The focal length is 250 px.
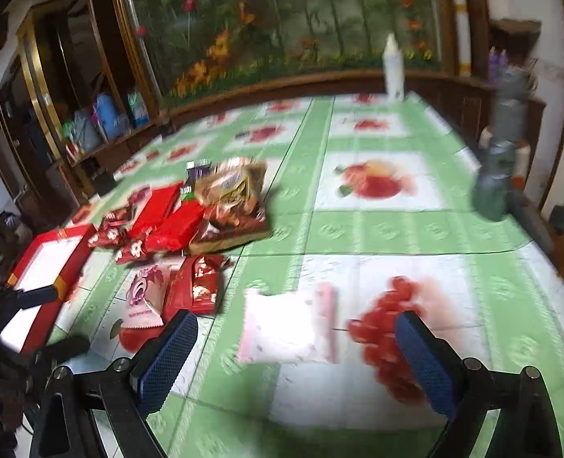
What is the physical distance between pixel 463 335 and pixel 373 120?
0.41m

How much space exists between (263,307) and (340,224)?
0.10m

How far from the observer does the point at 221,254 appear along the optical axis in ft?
0.76

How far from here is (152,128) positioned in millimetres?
1410

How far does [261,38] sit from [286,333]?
143.3 cm

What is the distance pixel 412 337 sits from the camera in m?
0.08

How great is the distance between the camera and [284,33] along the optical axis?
3.386 ft

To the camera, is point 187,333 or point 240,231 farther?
point 240,231

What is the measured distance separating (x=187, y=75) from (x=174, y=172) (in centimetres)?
121.1

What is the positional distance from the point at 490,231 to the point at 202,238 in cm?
27.9

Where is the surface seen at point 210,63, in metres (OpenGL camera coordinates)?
(-0.419, 0.953, -1.165)

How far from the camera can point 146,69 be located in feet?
3.92

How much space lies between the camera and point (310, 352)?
0.480 ft

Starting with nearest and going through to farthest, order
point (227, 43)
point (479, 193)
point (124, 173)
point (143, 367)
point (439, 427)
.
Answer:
point (143, 367) → point (439, 427) → point (479, 193) → point (124, 173) → point (227, 43)

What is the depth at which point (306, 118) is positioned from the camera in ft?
1.62

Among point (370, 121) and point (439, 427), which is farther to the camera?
point (370, 121)

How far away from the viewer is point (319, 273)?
0.632 ft

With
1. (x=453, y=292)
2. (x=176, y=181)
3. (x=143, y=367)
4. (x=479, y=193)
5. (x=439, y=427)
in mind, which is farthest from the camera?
(x=176, y=181)

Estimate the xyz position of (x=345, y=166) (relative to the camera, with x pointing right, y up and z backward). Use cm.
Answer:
(8.1, 8.1, -30.7)

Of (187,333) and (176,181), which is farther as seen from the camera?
(176,181)

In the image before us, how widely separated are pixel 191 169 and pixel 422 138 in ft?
1.24

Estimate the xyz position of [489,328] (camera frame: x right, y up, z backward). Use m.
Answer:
(0.144, -0.068, -0.118)

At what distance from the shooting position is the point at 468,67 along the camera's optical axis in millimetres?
911
